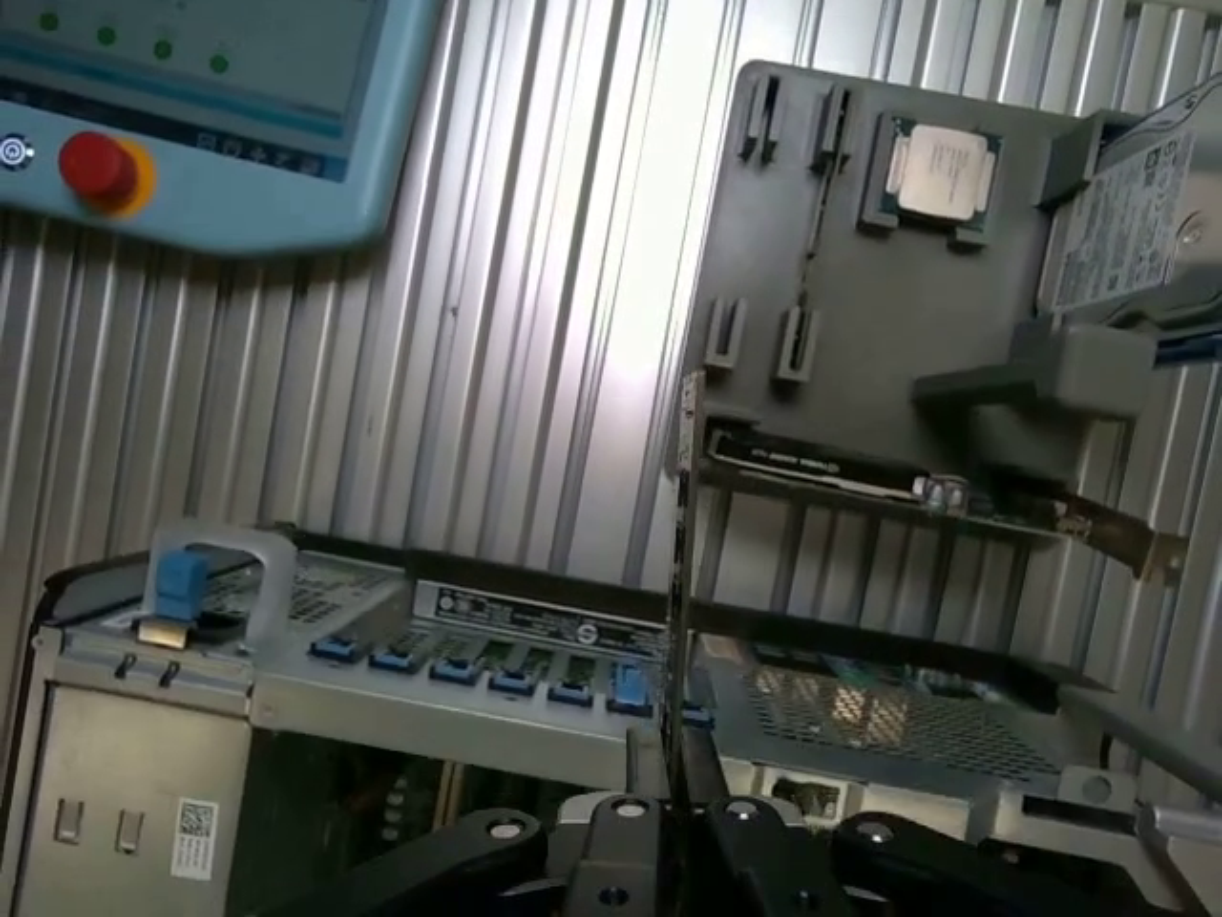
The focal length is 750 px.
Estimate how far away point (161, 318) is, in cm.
39.5
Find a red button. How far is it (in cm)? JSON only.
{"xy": [96, 167], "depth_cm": 33.9}
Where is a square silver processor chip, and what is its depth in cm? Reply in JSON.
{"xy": [940, 176], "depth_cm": 36.5}
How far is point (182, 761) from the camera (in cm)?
23.5
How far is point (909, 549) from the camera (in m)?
0.396
